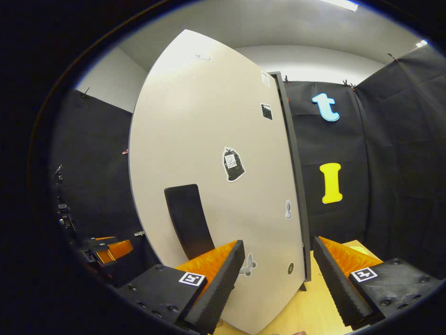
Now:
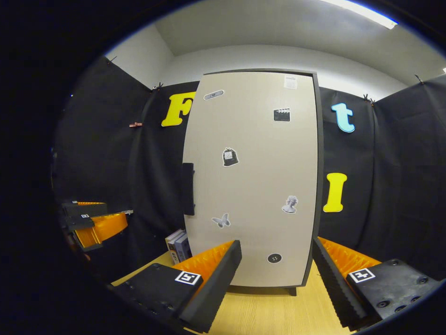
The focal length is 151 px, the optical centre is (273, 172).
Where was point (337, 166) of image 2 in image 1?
[328, 156]
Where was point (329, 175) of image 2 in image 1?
[321, 167]
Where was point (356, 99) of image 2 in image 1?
[336, 86]
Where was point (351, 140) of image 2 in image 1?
[338, 128]
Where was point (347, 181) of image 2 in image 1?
[342, 169]
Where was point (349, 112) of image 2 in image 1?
[331, 101]
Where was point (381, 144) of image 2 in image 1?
[370, 127]
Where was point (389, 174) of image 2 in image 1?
[383, 156]
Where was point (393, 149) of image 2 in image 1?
[382, 131]
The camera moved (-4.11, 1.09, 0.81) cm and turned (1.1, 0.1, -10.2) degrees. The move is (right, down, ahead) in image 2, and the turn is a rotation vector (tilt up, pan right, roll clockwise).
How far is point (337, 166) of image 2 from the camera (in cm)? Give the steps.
Match in image 1: (328, 156)
Lens distortion: small
Corrected for the turn = (328, 156) rotated by (-1.1, -0.1, 10.2) degrees = (329, 169)
Shift in x = 329 - 337 = -8 px, too small to triangulate
Depth by eye: about 86.2 cm
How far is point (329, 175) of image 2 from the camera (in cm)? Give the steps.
Match in image 1: (321, 167)
Lens distortion: small
Corrected for the turn = (321, 167) rotated by (-1.1, -0.1, 10.2) degrees = (321, 178)
Shift in x = 321 - 329 = -8 px, too small to triangulate
Depth by eye: about 85.6 cm
